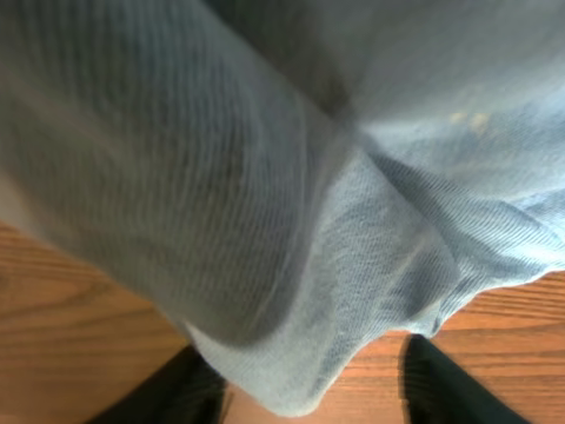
How far does pixel (193, 147) sit from pixel (223, 311)?
a) 7.5 centimetres b) 15.0 centimetres c) 29.9 centimetres d) 3.8 centimetres
Answer: d
How far is pixel (223, 311) from where the picture was taken?
a) 43.7 centimetres b) 14.5 centimetres c) 8.3 centimetres d) 25.1 centimetres
Answer: c
Camera-to-pixel (305, 72) range?
a) 3.8 centimetres b) 6.7 centimetres
Answer: b
Work out how far pixel (276, 136) is from the camera's viewpoint.
a) 3.4 centimetres b) 6.6 centimetres
Answer: b
I need to know: is pixel (493, 256) nearer the camera than pixel (193, 147) is?
a) Yes b) No
Answer: b
What's the camera depth reading for pixel (524, 359)?
a) 7.4 centimetres b) 13.7 centimetres
Answer: b
